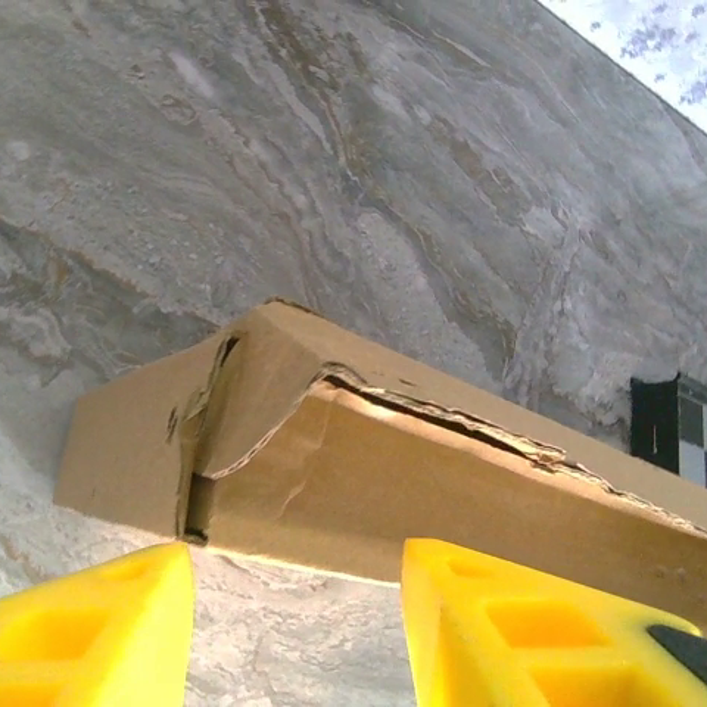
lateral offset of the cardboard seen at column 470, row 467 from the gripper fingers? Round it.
Right: 2 in.
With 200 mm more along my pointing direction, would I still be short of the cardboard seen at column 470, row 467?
No.
